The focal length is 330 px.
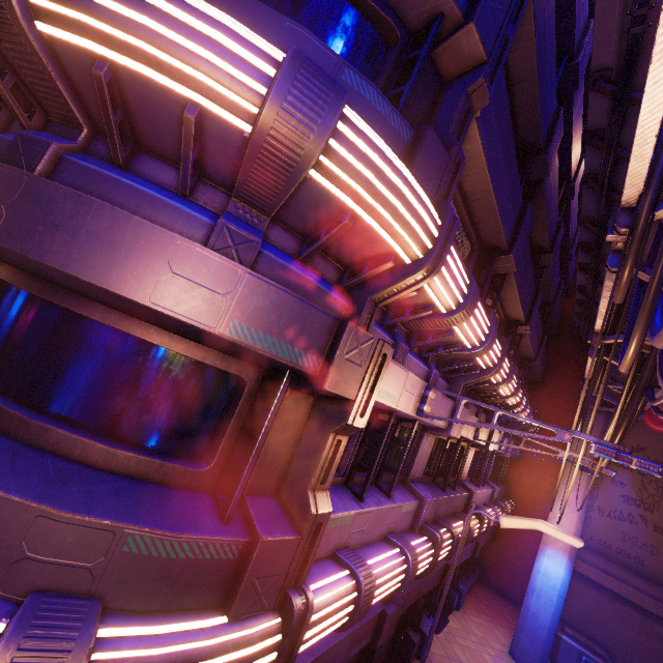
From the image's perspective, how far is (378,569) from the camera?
5133 mm

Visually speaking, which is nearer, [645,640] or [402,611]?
[402,611]

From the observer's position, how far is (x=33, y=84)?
2.99 metres

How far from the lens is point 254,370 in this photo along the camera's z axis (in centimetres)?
361

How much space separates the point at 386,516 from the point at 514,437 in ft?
51.6

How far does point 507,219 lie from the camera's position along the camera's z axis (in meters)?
7.71

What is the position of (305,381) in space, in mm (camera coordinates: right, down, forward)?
(-284, 539, 3559)

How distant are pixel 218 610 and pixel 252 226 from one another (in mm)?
3721

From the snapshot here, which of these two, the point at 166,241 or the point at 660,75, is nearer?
the point at 166,241

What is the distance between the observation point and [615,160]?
8.59 meters

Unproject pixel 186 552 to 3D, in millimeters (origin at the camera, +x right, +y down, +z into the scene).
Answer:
(-1257, 1923, 2883)

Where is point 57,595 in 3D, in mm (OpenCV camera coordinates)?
(-2065, 1987, 2498)

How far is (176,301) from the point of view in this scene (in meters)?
2.79

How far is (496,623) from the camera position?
48.5ft

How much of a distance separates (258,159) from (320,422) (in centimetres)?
277

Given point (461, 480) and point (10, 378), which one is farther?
point (461, 480)

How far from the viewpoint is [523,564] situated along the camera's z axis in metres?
17.9

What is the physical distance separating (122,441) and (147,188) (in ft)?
8.13

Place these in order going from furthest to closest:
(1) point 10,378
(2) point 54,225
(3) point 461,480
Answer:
(3) point 461,480 → (1) point 10,378 → (2) point 54,225

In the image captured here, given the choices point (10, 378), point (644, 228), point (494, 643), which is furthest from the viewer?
point (494, 643)

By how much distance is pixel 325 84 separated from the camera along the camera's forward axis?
2691 millimetres

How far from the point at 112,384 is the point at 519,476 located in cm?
2213

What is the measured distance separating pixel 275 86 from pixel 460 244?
6.29 m
